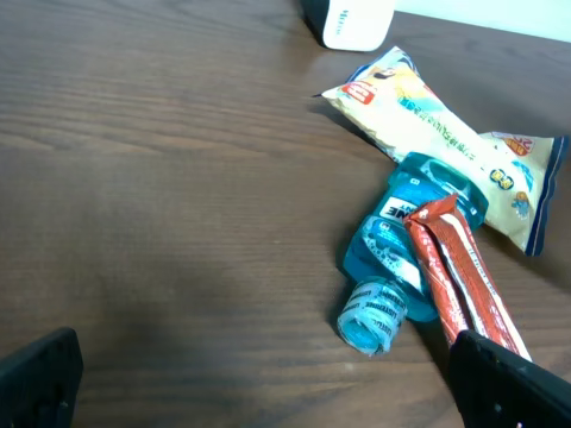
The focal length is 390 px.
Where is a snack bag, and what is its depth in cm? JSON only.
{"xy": [387, 101], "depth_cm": 33.1}
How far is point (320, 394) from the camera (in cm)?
21.1
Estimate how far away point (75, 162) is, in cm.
26.7
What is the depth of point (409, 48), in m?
0.519
